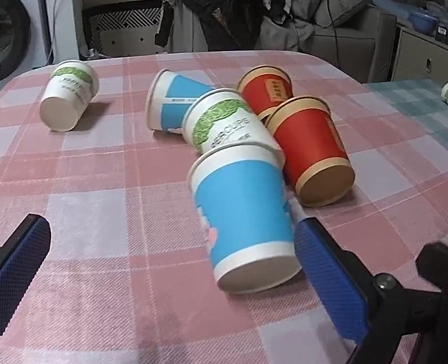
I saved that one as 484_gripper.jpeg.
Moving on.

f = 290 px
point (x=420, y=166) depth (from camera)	31.9 centimetres.
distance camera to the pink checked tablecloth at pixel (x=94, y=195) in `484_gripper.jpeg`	25.0 centimetres.
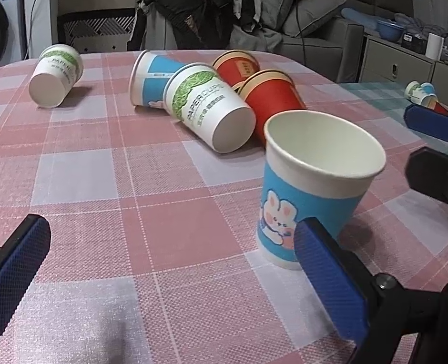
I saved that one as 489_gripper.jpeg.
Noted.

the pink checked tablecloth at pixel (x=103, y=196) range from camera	22.1 centimetres.
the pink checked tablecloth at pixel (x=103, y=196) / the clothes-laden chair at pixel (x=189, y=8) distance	114.9 centimetres.
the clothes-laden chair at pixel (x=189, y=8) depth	109.1 centimetres.
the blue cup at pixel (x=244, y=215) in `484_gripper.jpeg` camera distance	17.3 centimetres.
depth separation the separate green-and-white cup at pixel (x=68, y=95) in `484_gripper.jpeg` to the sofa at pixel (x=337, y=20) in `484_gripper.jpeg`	123.8 centimetres.
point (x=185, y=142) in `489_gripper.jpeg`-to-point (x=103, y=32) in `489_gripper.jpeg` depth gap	136.1 centimetres.
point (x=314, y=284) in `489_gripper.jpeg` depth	10.4 centimetres.
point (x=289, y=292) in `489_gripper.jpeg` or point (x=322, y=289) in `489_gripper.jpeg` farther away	Point (x=289, y=292) in `489_gripper.jpeg`.
